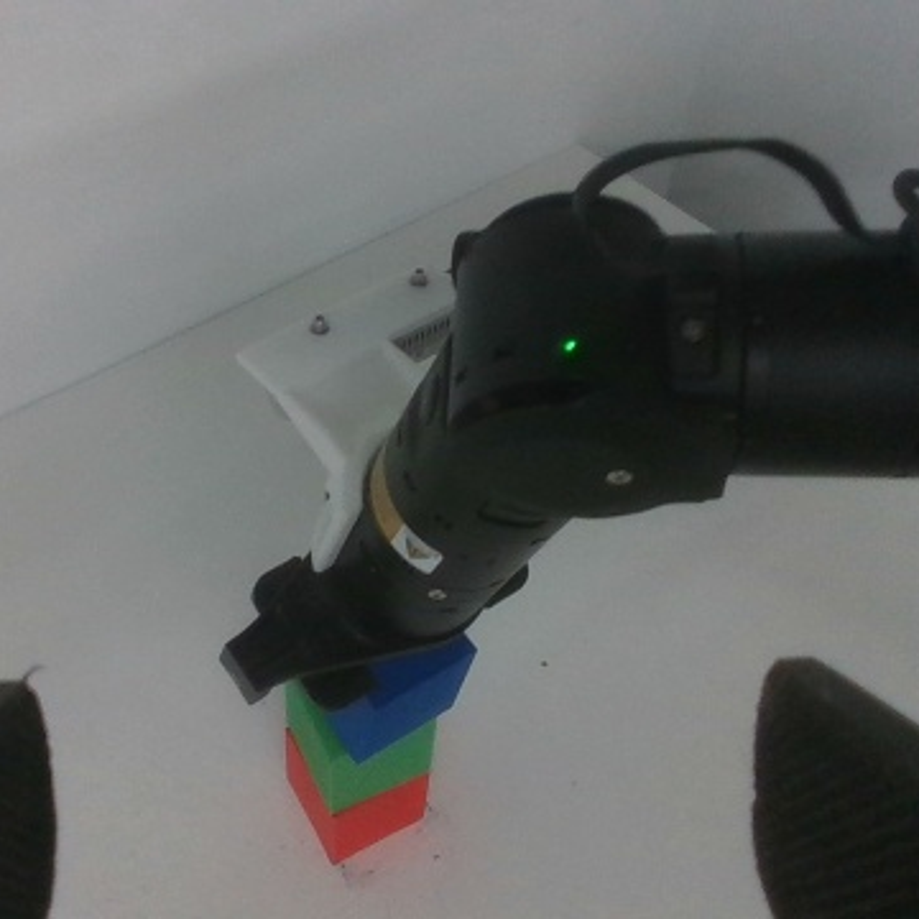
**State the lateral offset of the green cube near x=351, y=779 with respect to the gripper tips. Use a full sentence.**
Laterally, the green cube near x=351, y=779 lies away from the gripper tips by 1.0 cm to the left.

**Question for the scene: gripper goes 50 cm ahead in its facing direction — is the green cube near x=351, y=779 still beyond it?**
No

